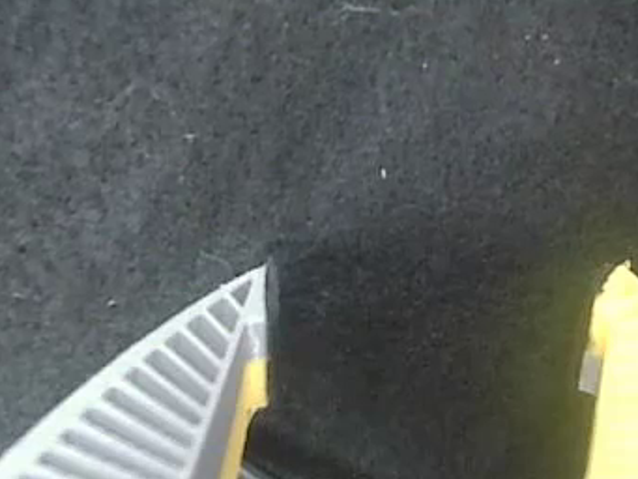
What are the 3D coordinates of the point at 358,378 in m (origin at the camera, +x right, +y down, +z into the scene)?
(0.006, 0.021, 0.133)

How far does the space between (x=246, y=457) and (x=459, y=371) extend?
36 millimetres

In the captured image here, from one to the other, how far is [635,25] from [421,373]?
0.06 m

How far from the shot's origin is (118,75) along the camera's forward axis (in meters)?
0.12

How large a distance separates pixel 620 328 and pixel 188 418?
0.183ft

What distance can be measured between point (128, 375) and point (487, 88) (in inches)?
2.46

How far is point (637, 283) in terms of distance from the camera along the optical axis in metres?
0.12

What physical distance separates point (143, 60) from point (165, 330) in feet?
0.12

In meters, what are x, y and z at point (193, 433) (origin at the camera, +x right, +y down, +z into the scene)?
(-0.014, 0.021, 0.096)

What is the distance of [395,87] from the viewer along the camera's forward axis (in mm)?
121

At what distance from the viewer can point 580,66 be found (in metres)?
0.12

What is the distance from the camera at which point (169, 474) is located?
0.297ft

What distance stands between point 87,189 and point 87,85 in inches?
0.60

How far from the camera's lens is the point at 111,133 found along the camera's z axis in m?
0.12

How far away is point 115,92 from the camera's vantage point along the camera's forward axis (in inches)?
4.75

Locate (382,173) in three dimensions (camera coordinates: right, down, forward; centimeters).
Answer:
(0.9, -1.0, 12.4)

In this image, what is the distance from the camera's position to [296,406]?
0.14 meters

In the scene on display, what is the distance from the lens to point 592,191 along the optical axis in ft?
0.41
